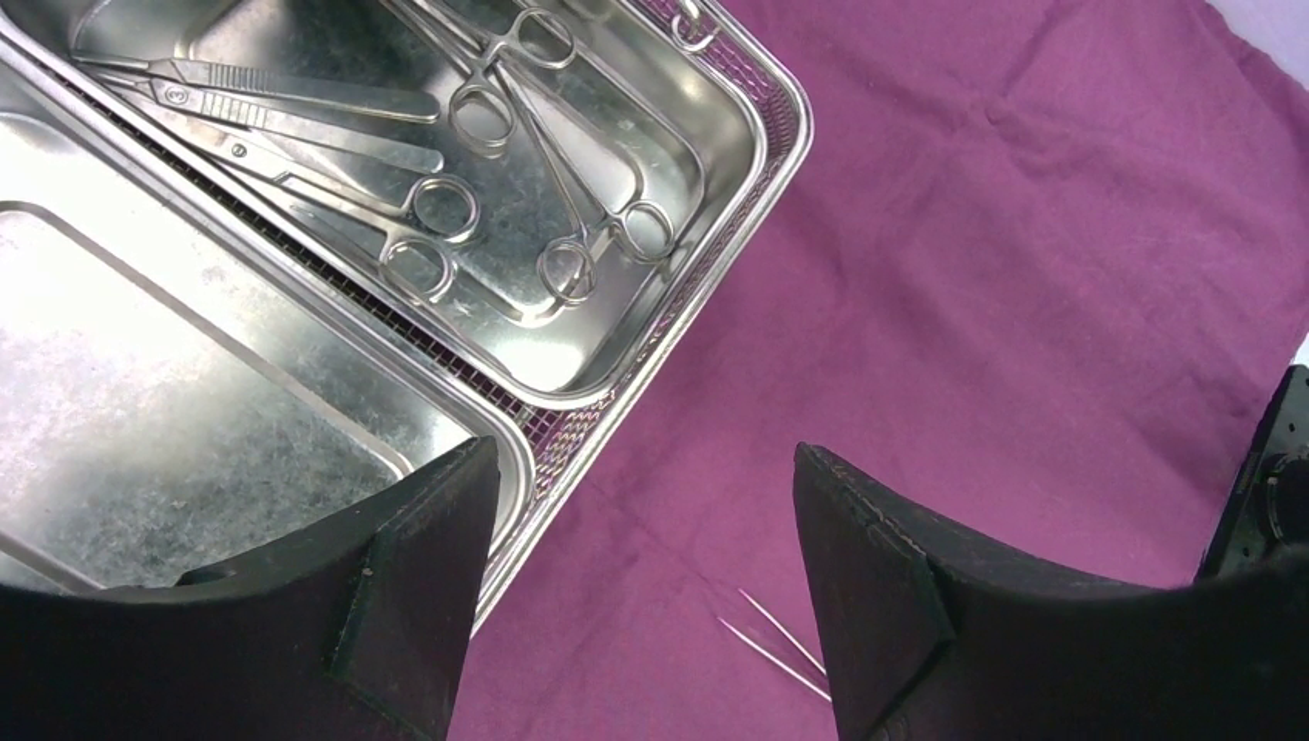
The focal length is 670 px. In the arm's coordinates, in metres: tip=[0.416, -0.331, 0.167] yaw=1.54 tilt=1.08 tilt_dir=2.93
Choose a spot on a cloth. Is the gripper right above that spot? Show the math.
Cloth: pixel (1007, 309)
Spot straight below the gripper: (569, 467)
Gap right in the picture ≈ 0.268 m
Gap up in the picture ≈ 0.096 m
Picture right, in the arm's axes = (cos(yaw), sin(yaw)) = (cos(1.54), sin(1.54)) = (0.031, 1.000)
Picture up, in the arm's axes = (-sin(yaw), cos(yaw)) = (-1.000, 0.031)
Move = gap right * picture right + gap up * picture up = 0.268 * (0.031, 1.000) + 0.096 * (-1.000, 0.031) = (-0.088, 0.271) m
Target = tip + move = (0.416, -0.331) + (-0.088, 0.271) = (0.328, -0.060) m
Length of the move = sqrt((-0.088)^2 + 0.271^2) = 0.285 m
Lined up (within 0.02 m)? 0.285 >= 0.02, so no
